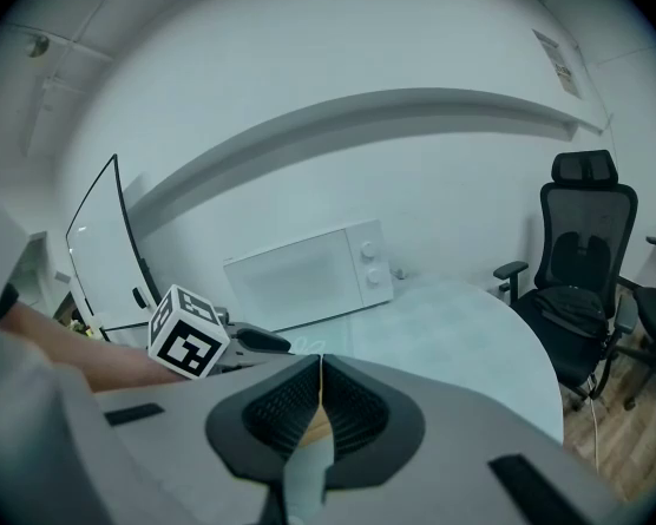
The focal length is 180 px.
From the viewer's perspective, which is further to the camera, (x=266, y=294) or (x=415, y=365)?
(x=266, y=294)

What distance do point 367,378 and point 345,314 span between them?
18.39 inches

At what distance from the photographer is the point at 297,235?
32.75 inches

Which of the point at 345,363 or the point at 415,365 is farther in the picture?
the point at 415,365

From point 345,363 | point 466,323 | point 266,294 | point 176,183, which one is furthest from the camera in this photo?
point 176,183

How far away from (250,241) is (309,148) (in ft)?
1.721

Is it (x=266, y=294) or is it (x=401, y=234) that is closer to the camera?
(x=266, y=294)

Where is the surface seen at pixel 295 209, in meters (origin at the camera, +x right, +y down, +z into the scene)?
(-0.149, -0.247, 0.803)

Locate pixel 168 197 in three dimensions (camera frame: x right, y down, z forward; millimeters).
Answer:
(-923, -389, 798)

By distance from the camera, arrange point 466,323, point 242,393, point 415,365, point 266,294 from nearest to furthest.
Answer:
point 242,393 → point 415,365 → point 466,323 → point 266,294

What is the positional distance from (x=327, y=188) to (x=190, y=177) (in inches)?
28.56

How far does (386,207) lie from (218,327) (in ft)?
2.596

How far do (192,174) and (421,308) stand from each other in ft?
3.760

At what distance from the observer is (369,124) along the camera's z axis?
694 millimetres

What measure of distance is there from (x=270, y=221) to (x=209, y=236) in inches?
14.51

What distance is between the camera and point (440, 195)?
0.750 meters

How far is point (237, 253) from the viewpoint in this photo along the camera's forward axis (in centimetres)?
86.7

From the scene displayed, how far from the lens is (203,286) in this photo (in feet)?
3.045

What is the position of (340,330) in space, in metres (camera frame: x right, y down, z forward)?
(0.034, 0.185, 0.461)

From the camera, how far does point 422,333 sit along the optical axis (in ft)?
1.178

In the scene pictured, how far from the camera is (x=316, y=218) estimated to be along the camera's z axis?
2.655 feet

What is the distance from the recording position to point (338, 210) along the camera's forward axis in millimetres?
795

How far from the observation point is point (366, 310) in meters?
0.515
